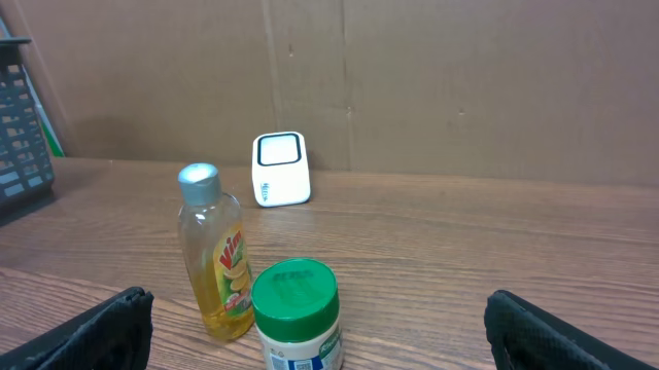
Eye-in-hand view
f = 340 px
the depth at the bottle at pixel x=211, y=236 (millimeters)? 271 millimeters
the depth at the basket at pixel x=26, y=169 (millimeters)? 565 millimeters
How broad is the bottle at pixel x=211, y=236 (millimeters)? 50 millimeters
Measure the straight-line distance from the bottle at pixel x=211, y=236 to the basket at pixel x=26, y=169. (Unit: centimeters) 51.7 centimeters
